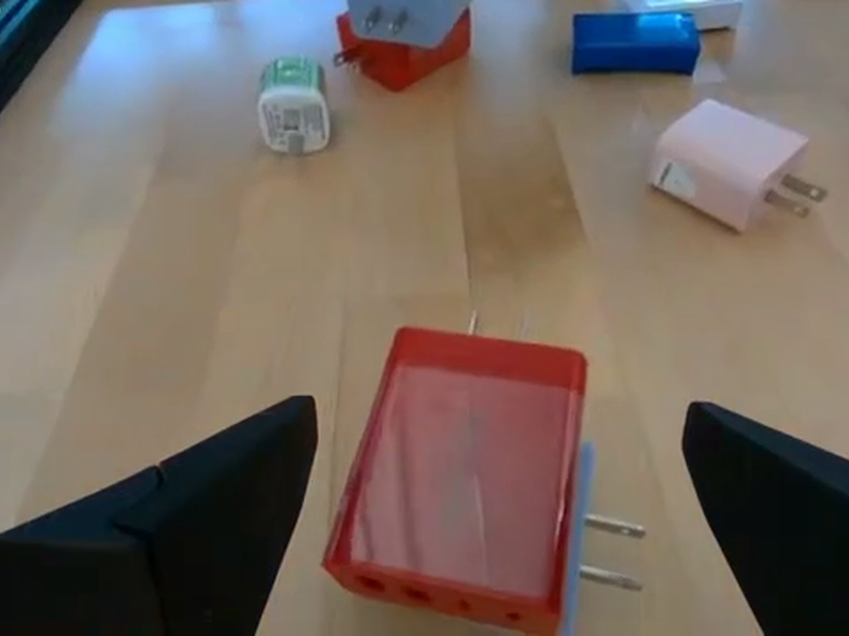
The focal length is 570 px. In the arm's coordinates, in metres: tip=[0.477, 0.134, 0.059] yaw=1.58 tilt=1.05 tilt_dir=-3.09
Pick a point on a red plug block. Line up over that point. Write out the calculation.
Red plug block: at (448, 541)
Going straight down, the gripper lands at: (496, 443)
Gap right in the picture ≈ -0.010 m
Gap up in the picture ≈ -0.019 m
Picture right, in the arm's axes = (cos(yaw), sin(yaw)) = (cos(1.58), sin(1.58)) = (-0.009, 1.000)
Picture up, in the arm's axes = (-sin(yaw), cos(yaw)) = (-1.000, -0.009)
Move = gap right × picture right + gap up × picture up = -0.010 × (-0.009, 1.000) + (-0.019) × (-1.000, -0.009) = (0.019, -0.010) m
Goal = tip + move = (0.477, 0.134) + (0.019, -0.010) = (0.496, 0.124) m
Length of the move = √(0.019² + (-0.010)²) = 0.021 m
Lined up before moving (within 0.02 m)? 0.021 ≥ 0.02, so no
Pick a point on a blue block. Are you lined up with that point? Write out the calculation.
Blue block: at (644, 43)
Going straight down, the gripper lands at: (496, 443)
Gap right in the picture ≈ 0.087 m
Gap up in the picture ≈ 0.233 m
Picture right, in the arm's axes = (cos(yaw), sin(yaw)) = (cos(1.58), sin(1.58)) = (-0.009, 1.000)
Picture up, in the arm's axes = (-sin(yaw), cos(yaw)) = (-1.000, -0.009)
Move = gap right × picture right + gap up × picture up = 0.087 × (-0.009, 1.000) + 0.233 × (-1.000, -0.009) = (-0.234, 0.085) m
Goal = tip + move = (0.477, 0.134) + (-0.234, 0.085) = (0.243, 0.219) m
Length of the move = √((-0.234)² + 0.085²) = 0.249 m
Lined up (within 0.02 m)? 0.249 ≥ 0.02, so no
